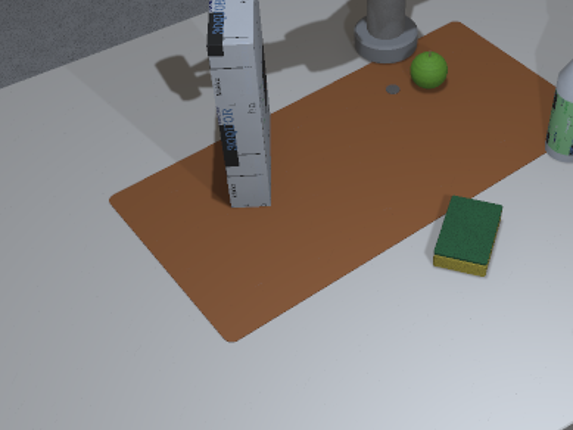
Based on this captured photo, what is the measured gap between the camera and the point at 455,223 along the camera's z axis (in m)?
1.287

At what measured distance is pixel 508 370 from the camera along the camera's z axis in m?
1.157

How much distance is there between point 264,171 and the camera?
132.1 cm

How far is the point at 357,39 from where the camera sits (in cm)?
157.9

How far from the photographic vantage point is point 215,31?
1181 mm

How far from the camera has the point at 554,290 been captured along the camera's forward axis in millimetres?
1237

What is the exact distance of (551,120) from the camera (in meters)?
1.371

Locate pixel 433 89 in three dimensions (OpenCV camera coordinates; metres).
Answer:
(0.239, -0.204, 1.529)

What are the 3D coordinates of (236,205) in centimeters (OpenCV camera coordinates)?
(-7.3, -1.4, 137.0)

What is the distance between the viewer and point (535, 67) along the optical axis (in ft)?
5.096

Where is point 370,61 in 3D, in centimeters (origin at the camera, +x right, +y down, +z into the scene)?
(14.1, -25.9, 158.7)

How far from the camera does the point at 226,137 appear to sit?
1273 millimetres

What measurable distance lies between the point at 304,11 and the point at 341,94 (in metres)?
0.244
